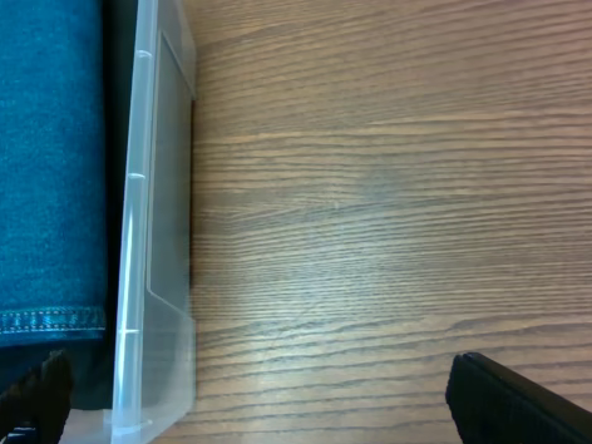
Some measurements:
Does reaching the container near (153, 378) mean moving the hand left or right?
left
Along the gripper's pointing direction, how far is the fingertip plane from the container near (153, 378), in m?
0.085 m
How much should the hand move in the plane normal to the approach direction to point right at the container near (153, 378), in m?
left: 0.055 m, down: 0.088 m
